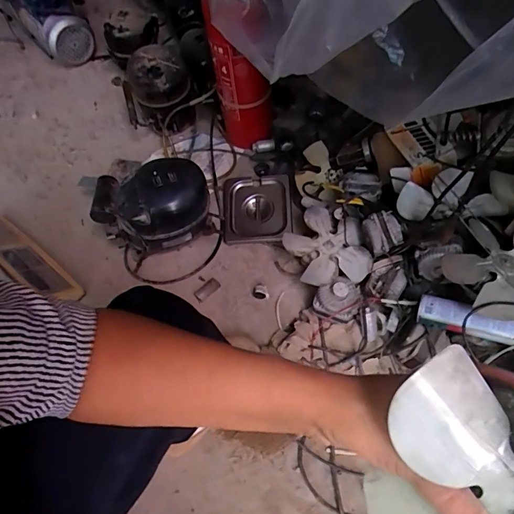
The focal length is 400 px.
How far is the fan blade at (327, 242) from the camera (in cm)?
82.1
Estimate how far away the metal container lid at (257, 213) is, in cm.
94.0
